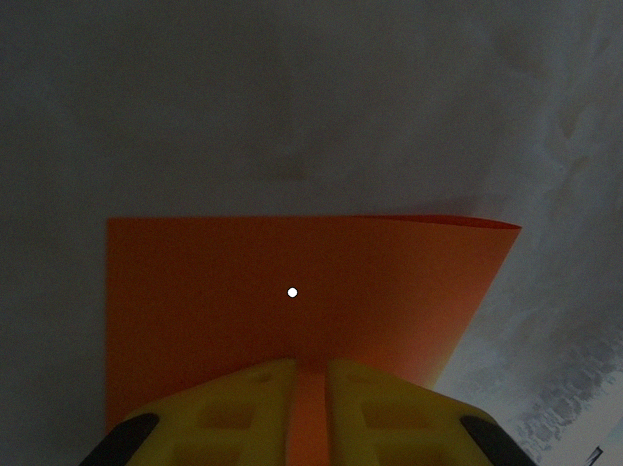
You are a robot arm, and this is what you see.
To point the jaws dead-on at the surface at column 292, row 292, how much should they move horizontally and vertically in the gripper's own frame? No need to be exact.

Go 0 centimetres to the left and 3 centimetres up.

